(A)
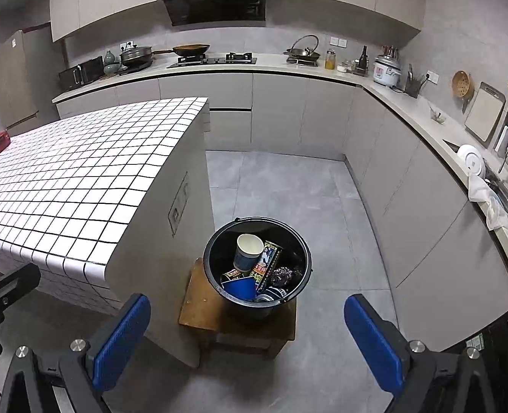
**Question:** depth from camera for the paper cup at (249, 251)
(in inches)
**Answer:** Around 22 inches.

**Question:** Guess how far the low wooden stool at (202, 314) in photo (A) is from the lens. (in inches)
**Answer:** It's about 25 inches away.

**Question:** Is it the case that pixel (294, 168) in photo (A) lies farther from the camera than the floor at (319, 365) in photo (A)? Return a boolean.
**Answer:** True

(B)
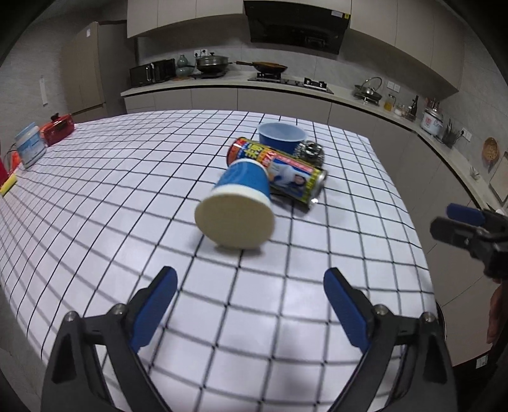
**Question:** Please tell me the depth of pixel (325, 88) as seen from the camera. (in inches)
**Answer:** Estimated at 53 inches.

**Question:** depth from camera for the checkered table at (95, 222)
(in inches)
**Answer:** I'd say 8 inches.

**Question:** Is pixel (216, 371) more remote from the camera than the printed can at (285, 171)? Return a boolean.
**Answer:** False

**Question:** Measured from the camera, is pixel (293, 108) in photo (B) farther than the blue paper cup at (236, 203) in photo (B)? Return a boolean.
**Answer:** True

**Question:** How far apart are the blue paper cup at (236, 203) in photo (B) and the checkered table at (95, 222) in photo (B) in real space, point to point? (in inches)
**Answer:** That's roughly 8 inches.

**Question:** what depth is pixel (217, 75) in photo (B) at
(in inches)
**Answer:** 58 inches or so.

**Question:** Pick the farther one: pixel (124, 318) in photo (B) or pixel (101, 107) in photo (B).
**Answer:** Pixel (101, 107) in photo (B) sits farther back.

